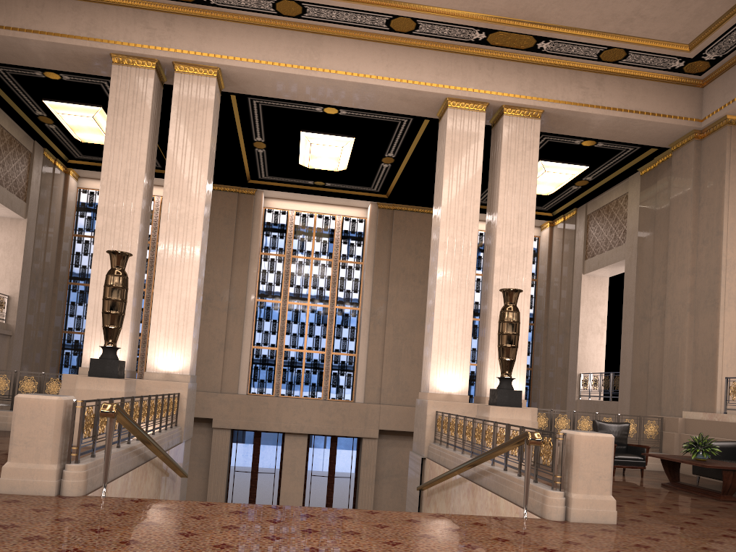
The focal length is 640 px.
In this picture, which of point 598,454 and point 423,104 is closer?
point 598,454

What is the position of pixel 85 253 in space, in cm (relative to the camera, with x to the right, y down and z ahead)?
(-779, -60, 1775)

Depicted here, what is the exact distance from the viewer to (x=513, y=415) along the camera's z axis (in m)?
9.40

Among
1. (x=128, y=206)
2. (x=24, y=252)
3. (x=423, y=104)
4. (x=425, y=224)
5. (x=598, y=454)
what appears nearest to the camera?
(x=598, y=454)

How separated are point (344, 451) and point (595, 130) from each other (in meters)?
10.2

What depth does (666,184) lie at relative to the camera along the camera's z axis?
1326 cm

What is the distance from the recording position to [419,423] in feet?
36.3

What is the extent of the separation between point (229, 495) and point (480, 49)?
12.4m

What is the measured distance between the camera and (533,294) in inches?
755

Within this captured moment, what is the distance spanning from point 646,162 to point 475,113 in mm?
4615

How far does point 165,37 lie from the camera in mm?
11186

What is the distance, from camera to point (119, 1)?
11.2 m

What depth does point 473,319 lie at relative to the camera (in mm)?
18794

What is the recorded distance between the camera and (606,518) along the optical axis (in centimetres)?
557

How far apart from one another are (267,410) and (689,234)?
1074cm

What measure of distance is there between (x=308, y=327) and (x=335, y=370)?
1.44 metres

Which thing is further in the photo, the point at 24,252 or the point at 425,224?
the point at 425,224

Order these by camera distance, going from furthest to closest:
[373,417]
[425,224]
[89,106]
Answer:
[425,224], [373,417], [89,106]

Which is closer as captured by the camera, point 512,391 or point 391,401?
point 512,391

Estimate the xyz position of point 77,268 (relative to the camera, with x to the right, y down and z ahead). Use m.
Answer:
(-7.99, -0.21, 17.65)

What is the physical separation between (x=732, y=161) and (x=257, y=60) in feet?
27.8

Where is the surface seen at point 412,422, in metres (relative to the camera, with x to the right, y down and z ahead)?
(1.21, 4.00, 17.09)

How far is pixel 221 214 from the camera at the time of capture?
1775 cm
